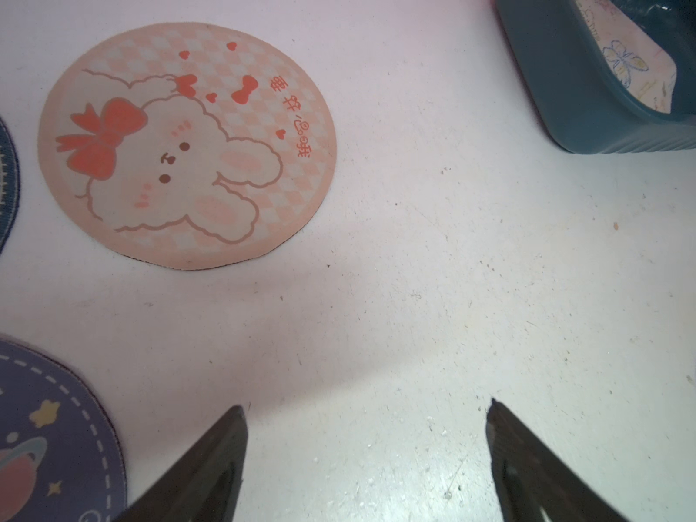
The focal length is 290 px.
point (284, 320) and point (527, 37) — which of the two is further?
point (527, 37)

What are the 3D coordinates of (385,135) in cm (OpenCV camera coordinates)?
(3.1, -9.7, 23.9)

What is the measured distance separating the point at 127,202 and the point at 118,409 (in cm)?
10.9

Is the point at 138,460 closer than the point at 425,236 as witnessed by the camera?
Yes

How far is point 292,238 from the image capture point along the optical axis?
0.200 m

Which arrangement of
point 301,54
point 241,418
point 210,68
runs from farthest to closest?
1. point 301,54
2. point 210,68
3. point 241,418

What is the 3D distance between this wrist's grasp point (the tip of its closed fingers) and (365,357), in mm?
93

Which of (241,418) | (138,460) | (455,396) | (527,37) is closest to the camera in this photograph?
(241,418)

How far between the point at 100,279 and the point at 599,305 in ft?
1.185

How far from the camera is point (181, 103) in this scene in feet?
0.683

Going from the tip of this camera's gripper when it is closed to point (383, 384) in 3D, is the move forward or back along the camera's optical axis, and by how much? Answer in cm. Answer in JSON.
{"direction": "forward", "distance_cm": 9.0}

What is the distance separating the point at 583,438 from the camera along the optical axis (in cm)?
20.4

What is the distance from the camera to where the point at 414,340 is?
0.198 m

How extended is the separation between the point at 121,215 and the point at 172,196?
0.029 meters

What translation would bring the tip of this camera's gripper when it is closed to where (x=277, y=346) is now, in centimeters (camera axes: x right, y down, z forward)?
(-4.7, -0.1, 8.4)

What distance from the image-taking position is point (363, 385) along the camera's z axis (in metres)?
0.184

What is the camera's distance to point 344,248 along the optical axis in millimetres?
206

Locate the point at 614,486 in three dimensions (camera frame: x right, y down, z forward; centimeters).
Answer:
(19.0, 15.0, 20.0)

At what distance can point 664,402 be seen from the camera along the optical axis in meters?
0.227

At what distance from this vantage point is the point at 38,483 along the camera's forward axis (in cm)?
14.2

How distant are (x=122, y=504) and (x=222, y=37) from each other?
0.934 feet

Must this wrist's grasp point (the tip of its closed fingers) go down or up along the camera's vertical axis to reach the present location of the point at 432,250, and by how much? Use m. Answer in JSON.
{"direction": "up", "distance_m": 0.056}

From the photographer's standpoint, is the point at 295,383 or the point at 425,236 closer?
the point at 295,383

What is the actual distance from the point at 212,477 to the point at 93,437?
11.8 cm

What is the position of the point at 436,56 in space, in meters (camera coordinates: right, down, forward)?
(0.086, -0.185, 0.277)

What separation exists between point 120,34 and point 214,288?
0.186 meters

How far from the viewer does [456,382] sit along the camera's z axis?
0.644 ft
